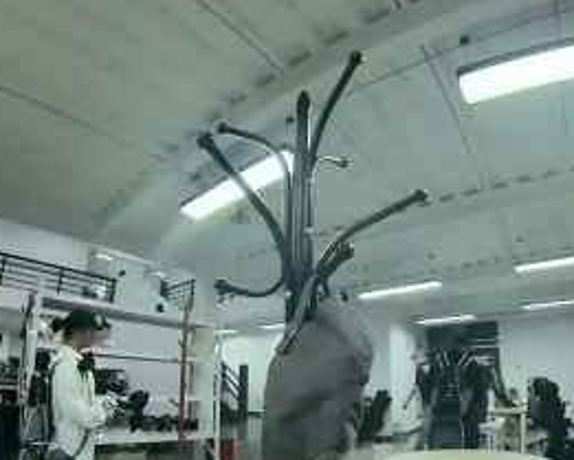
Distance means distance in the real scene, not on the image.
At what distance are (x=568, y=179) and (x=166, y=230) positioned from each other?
13.315 feet

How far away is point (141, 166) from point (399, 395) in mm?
4400

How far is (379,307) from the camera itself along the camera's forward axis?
4974 mm

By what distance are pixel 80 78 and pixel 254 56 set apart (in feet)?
3.454

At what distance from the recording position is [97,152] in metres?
2.549

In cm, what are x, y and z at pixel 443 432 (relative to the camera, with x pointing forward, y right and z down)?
(222.2, 131.7, 163.9)

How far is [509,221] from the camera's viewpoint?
322.1cm

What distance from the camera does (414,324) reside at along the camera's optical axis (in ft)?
16.151

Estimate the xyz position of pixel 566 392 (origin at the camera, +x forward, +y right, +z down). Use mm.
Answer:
(3722, 4415, 2289)

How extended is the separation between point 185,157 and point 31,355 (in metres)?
1.997

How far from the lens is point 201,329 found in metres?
3.941

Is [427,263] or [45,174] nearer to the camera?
[45,174]

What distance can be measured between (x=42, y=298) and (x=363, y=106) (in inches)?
117.68

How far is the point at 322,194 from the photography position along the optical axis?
3139mm

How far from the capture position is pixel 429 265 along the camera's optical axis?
4.499 metres

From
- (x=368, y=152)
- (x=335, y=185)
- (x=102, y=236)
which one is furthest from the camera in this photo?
(x=102, y=236)

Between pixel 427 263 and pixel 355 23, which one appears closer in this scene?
pixel 355 23

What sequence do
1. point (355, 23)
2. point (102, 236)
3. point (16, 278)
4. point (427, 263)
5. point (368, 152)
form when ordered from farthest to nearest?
point (16, 278) > point (427, 263) > point (102, 236) > point (368, 152) > point (355, 23)

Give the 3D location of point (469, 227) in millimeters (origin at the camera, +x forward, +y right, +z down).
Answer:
(3440, 2012, -102)

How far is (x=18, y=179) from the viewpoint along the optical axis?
106.95 inches

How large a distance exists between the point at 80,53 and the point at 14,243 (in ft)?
19.229

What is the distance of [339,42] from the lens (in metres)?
1.717
